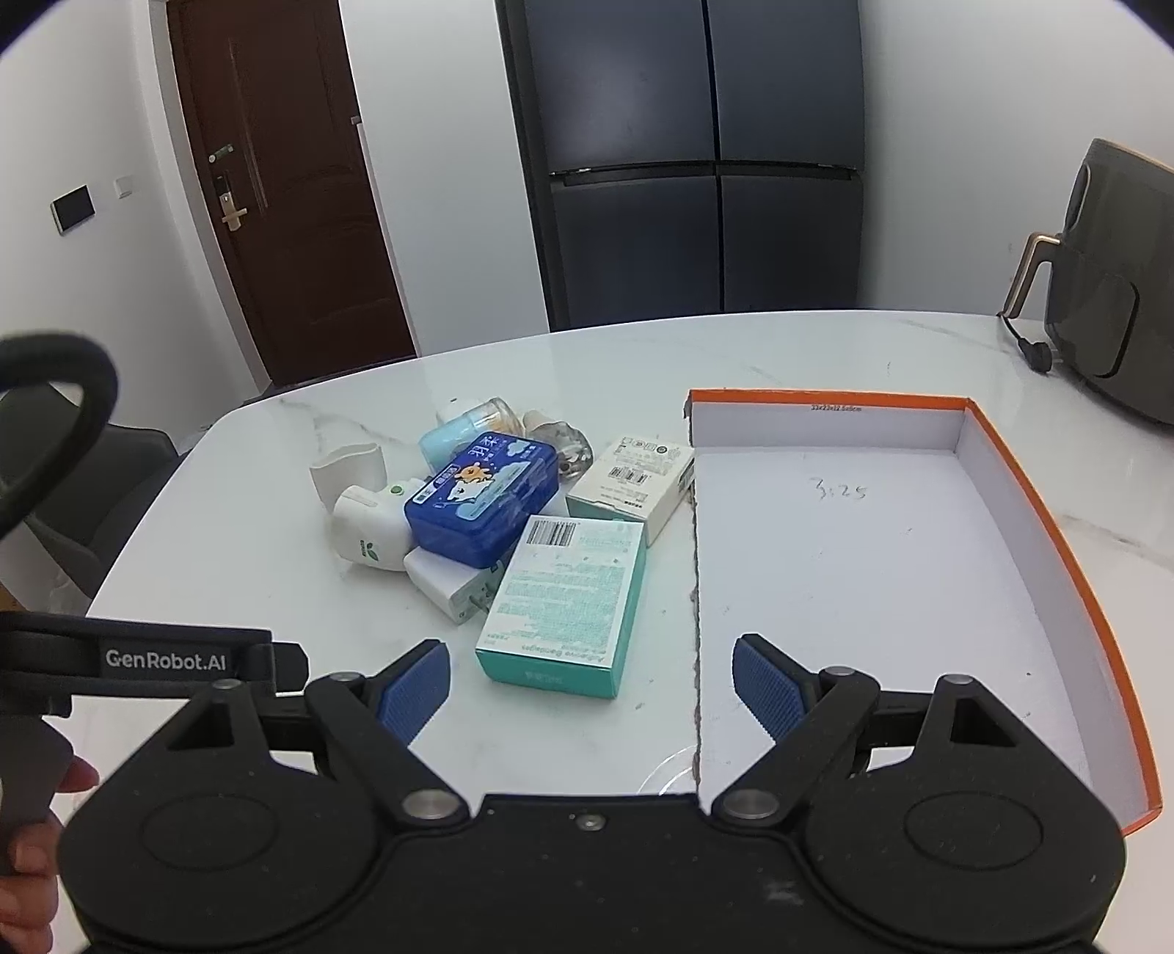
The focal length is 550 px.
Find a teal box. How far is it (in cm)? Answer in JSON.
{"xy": [566, 606], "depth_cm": 27.3}
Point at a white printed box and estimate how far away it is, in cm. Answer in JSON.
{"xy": [635, 473], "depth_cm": 35.0}
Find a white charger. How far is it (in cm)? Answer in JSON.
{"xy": [452, 584], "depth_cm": 29.8}
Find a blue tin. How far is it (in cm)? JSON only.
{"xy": [481, 494], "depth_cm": 30.7}
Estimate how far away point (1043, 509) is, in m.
0.252
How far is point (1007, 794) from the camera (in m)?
0.047
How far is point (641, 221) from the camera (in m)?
1.165
